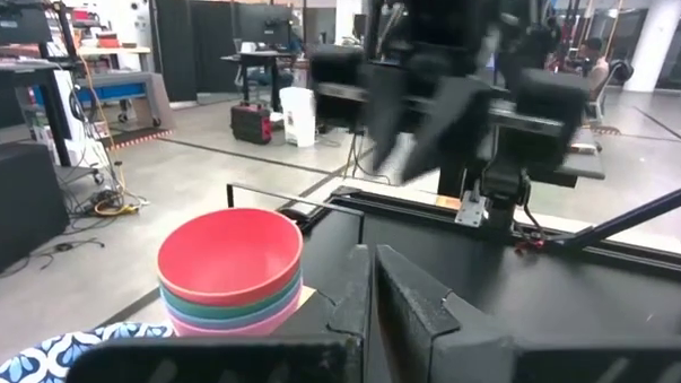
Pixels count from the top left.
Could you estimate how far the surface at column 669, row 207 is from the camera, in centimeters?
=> 61.6 cm.
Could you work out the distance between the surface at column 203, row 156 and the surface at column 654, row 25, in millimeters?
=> 5580 mm.
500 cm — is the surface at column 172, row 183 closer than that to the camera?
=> Yep.
